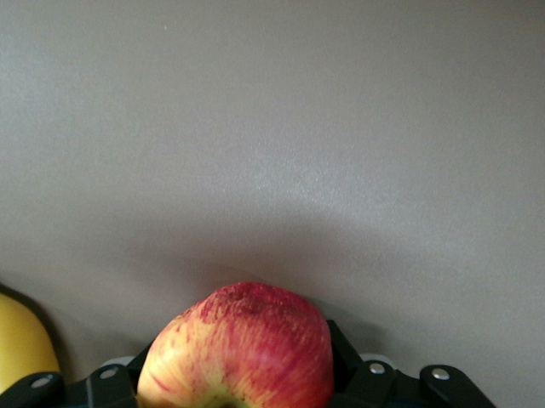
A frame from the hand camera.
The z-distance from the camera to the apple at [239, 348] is 96 millimeters.
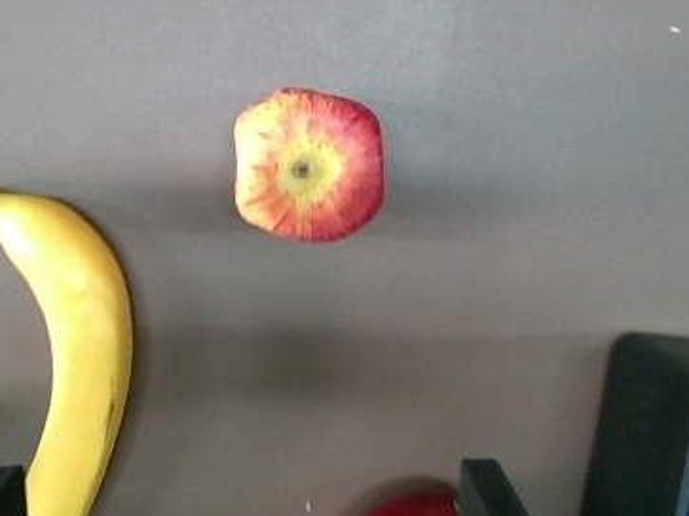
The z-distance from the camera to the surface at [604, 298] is 376 millimeters.
